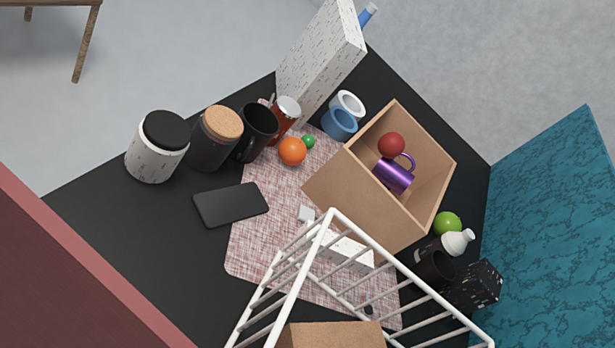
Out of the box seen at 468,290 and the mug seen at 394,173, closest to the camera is the box.
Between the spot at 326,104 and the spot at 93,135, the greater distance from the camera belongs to the spot at 93,135.
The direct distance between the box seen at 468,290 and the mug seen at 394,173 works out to 35 cm.
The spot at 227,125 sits 76 cm from the camera.
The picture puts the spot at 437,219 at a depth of 117 cm.
